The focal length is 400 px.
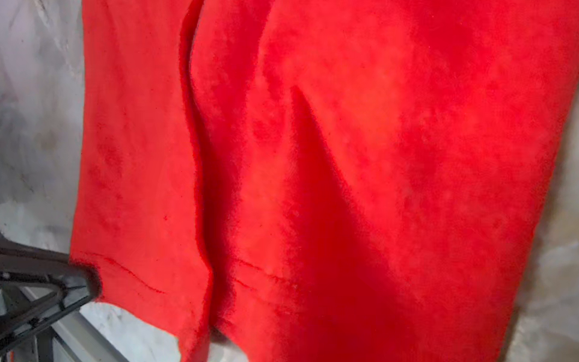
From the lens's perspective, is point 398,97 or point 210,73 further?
point 210,73

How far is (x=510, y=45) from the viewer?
76 mm

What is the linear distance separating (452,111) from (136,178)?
0.157 metres

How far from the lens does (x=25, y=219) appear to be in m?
0.374

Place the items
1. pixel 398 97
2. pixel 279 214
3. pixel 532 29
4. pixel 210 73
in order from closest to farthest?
pixel 532 29
pixel 398 97
pixel 279 214
pixel 210 73

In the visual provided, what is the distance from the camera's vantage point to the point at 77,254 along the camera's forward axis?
24.2 centimetres

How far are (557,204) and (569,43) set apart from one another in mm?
29

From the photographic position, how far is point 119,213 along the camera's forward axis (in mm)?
219

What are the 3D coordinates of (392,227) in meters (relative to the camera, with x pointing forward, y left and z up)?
(0.097, -0.026, -0.011)

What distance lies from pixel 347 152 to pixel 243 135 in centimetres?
4.6

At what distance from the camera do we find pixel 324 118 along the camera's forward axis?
0.366 ft

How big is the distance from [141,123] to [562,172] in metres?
0.171

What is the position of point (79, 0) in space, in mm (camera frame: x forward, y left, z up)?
(256, 104, 86)

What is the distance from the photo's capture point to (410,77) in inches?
3.57

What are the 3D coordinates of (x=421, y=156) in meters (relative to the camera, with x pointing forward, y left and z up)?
(0.091, -0.031, 0.005)

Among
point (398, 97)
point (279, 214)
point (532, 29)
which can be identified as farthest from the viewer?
point (279, 214)

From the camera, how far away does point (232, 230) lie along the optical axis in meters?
0.148

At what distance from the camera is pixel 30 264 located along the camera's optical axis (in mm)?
218

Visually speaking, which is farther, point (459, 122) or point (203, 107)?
point (203, 107)

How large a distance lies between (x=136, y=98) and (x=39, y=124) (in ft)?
0.526

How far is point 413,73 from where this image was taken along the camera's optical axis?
90 mm

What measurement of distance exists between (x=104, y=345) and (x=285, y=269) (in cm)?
21.6

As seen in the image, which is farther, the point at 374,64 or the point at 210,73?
the point at 210,73
